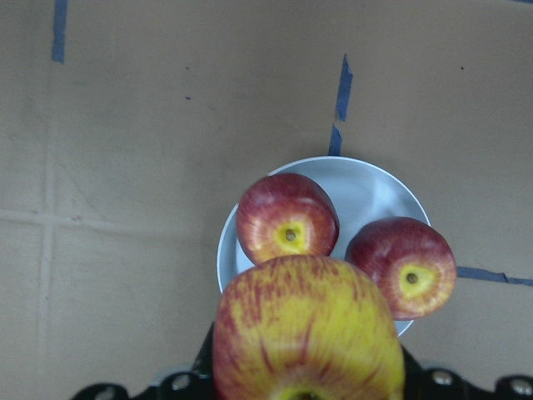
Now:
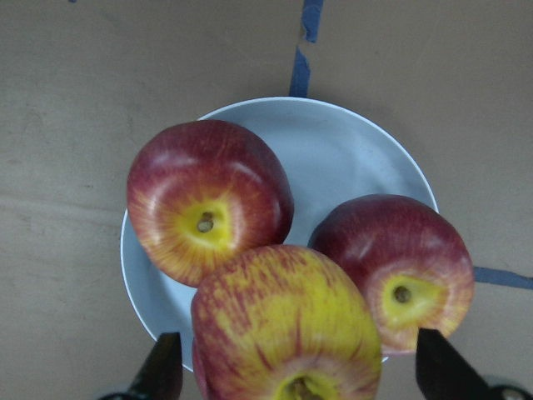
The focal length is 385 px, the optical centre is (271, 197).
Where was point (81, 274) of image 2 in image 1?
[181, 282]
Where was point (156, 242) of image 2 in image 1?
[261, 247]
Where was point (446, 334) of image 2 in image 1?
[440, 303]
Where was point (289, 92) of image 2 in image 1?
[328, 152]
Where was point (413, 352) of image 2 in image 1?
[421, 316]
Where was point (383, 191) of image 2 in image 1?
[394, 214]
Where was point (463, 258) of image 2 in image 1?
[448, 253]
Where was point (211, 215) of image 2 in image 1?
[292, 230]
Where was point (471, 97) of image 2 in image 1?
[447, 152]
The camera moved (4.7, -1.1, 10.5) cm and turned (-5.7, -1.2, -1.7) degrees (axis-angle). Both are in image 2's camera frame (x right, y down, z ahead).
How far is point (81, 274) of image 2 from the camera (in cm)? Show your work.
Same point in image 1: (181, 282)
Lens distortion: small
With the camera's turn undone = (181, 282) rotated by (5.7, 1.2, 1.7) degrees = (189, 240)
Shift in x = 189 - 81 = 108 px
Pixels from centre = 189 - 271 = -82 px
Depth = (focal length × move right - pixels from centre × move ahead) / shift = (385 × 4.7 - (-82) × 10.5) / 108 = (1809.5 - (-861)) / 108 = 2670.5 / 108 = 24.7 cm
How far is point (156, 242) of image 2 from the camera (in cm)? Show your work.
Same point in image 1: (261, 247)
Lens distortion: small
With the camera's turn undone = (261, 247) rotated by (5.7, 1.2, 1.7) degrees = (268, 208)
Shift in x = 268 - 156 = 112 px
Pixels from centre = 268 - 271 = -3 px
Depth = (focal length × move right - pixels from centre × move ahead) / shift = (385 × 4.7 - (-3) × 10.5) / 112 = (1809.5 - (-31.5)) / 112 = 1841 / 112 = 16.4 cm
